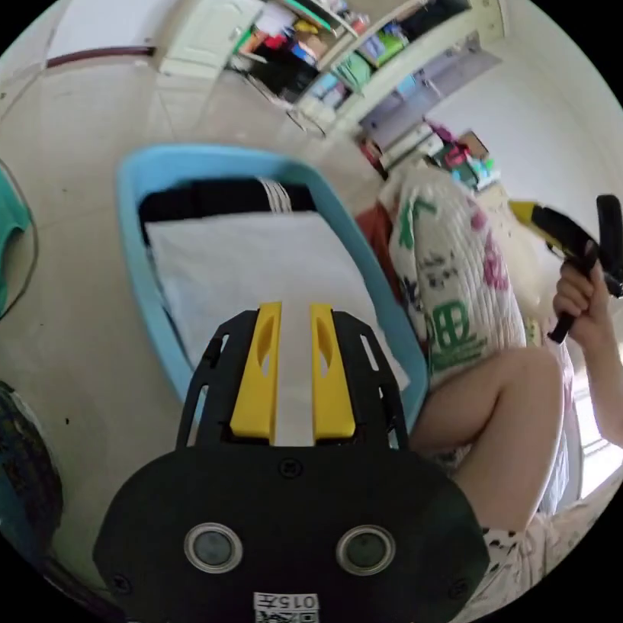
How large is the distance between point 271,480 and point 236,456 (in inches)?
0.46

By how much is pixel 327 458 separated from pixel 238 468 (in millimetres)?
24

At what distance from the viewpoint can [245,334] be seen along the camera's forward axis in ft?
0.31

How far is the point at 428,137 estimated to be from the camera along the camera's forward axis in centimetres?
220.9

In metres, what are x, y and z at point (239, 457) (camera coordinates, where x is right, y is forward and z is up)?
(-0.019, 0.049, -0.040)

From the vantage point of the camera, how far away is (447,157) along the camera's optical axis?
2.29 m

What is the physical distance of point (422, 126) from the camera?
7.022ft

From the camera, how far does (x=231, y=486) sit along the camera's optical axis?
42mm

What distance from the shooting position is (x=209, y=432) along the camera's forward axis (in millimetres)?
59

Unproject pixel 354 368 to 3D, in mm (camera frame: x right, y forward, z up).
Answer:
(18, 86, -23)

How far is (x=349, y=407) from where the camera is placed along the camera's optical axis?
0.07m

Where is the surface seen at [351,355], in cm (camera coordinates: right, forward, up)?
(1.8, 9.1, -1.9)

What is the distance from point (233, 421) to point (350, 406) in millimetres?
41

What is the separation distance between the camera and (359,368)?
0.09 m

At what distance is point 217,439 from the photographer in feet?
0.19

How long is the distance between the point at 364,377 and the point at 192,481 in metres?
0.07
